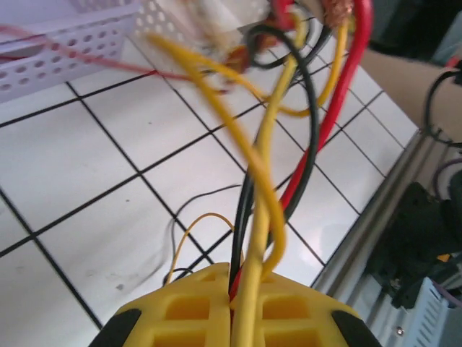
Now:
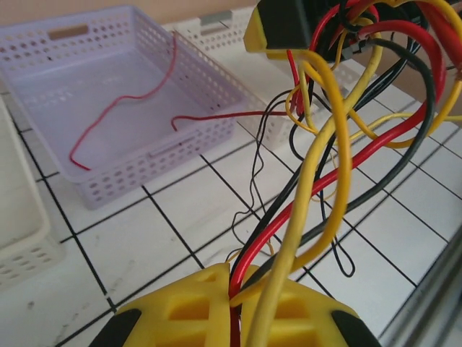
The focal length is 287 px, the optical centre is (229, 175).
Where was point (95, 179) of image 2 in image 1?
out of view
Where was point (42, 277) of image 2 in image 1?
out of view
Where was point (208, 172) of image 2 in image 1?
[77, 110]
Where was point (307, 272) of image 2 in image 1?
[205, 256]
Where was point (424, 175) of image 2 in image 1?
[345, 137]
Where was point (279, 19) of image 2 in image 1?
out of view
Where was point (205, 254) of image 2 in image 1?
[57, 236]
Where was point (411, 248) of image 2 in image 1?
[324, 222]
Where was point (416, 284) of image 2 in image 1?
[325, 263]
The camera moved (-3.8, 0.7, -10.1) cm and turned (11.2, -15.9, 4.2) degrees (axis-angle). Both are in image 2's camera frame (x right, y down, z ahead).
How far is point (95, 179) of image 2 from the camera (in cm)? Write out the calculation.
Same point in image 1: out of view, so can't triangulate
Depth ≈ 30.7 cm
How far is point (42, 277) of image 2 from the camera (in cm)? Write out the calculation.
Same point in image 1: out of view, so can't triangulate
Depth ≈ 30.0 cm
